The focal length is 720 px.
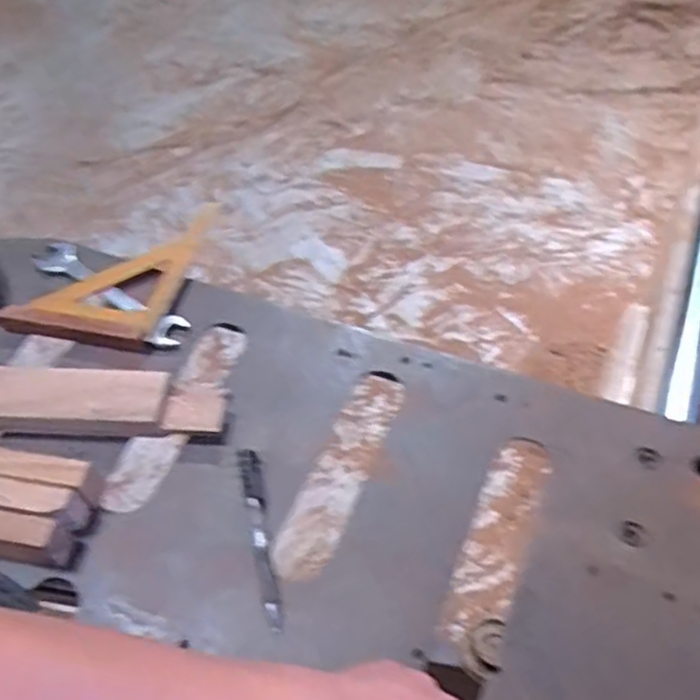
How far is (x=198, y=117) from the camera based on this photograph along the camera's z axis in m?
2.078

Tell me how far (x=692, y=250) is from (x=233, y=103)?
1590 mm

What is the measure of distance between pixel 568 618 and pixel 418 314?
1.241 meters

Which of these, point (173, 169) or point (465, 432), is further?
point (173, 169)

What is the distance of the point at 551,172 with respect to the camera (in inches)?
77.21

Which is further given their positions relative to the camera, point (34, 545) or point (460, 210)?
point (460, 210)

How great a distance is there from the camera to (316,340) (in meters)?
0.633

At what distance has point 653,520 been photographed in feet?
1.673

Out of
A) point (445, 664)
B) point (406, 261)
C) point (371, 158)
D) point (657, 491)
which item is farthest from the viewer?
point (371, 158)

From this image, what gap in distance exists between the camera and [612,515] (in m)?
0.514

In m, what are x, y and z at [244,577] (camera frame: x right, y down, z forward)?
(-0.074, 0.158, 0.497)

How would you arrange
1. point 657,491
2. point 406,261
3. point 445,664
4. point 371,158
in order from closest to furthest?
point 445,664
point 657,491
point 406,261
point 371,158

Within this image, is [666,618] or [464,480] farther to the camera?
[464,480]

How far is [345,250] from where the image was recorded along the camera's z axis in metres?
1.816

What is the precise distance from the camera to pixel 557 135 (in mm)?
2032

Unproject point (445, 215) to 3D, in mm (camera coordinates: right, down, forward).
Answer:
(247, -343, 1848)

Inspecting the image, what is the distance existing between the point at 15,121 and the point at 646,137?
1793 mm

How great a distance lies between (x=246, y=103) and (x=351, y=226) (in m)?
0.548

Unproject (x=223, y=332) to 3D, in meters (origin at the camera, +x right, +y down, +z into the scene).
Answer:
(-0.113, -0.015, 0.643)

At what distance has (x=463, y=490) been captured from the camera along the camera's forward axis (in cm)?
53.1

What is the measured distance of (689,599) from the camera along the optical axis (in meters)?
0.476

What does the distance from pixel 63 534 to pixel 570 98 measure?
6.809ft

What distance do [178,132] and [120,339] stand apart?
1.575m
